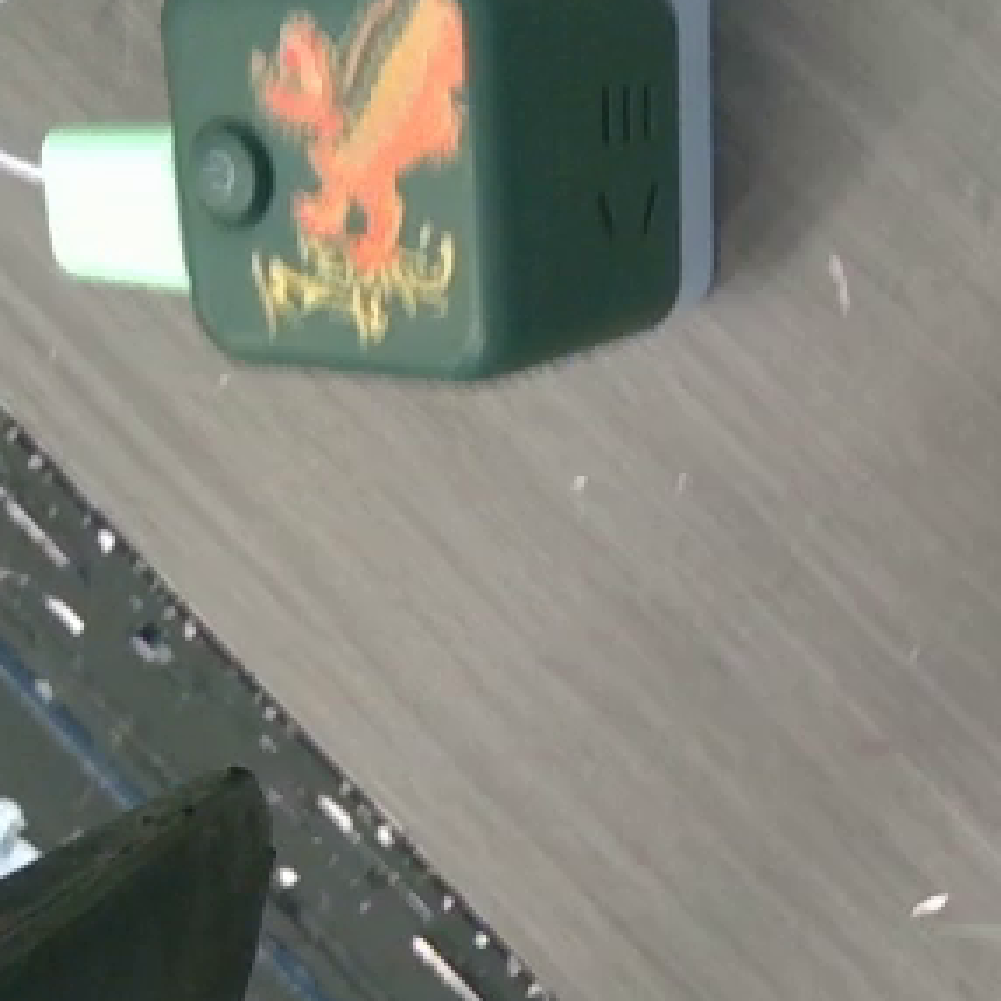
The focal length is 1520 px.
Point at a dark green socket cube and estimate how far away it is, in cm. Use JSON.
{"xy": [425, 103], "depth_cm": 19.7}
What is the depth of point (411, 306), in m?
0.208
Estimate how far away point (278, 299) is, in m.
0.217
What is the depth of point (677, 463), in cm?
29.8
